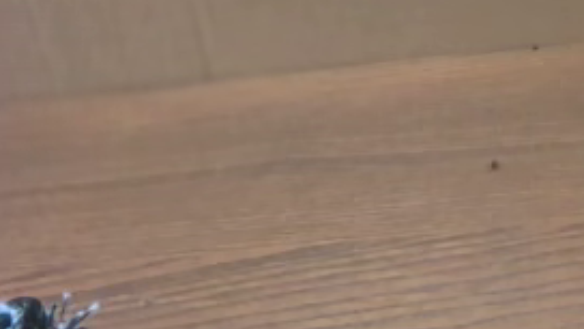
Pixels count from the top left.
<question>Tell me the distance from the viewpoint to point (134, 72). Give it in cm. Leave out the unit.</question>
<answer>66.6</answer>
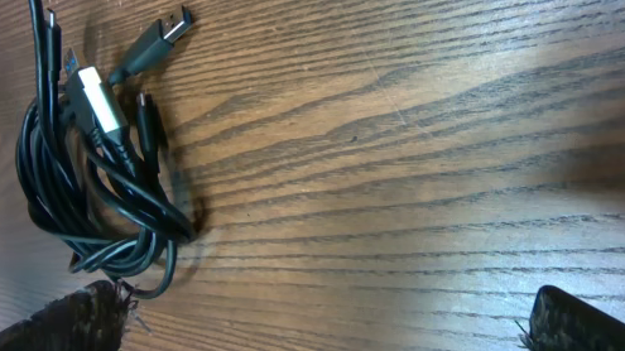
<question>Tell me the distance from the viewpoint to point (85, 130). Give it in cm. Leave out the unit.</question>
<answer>19.8</answer>
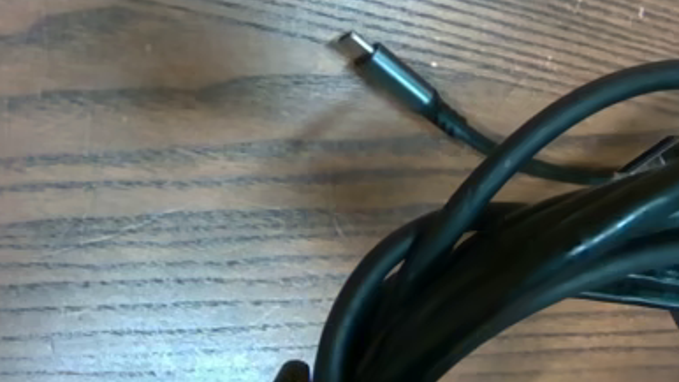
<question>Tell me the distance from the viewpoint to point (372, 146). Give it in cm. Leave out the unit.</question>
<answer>16.5</answer>
